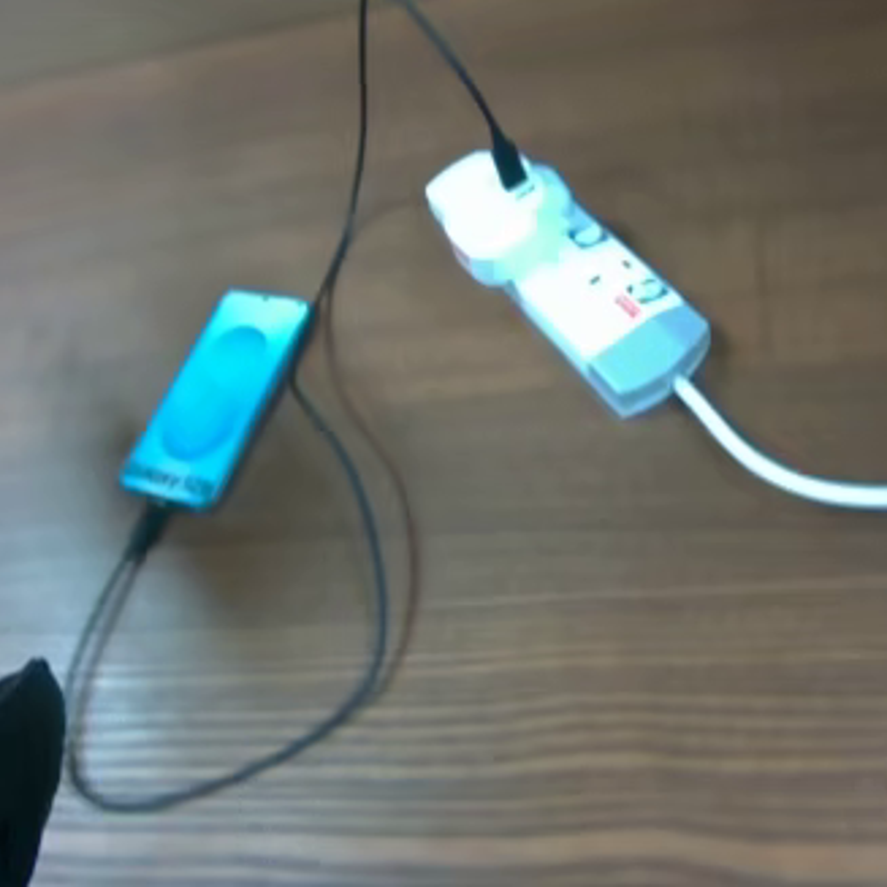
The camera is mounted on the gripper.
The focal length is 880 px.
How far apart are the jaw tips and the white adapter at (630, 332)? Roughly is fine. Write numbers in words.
Three hundred eighty-one millimetres.
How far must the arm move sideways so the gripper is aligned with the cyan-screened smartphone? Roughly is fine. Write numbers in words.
One hundred seventy-three millimetres left.
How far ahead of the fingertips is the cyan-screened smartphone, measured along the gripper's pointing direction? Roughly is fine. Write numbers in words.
Three hundred seventy-three millimetres.
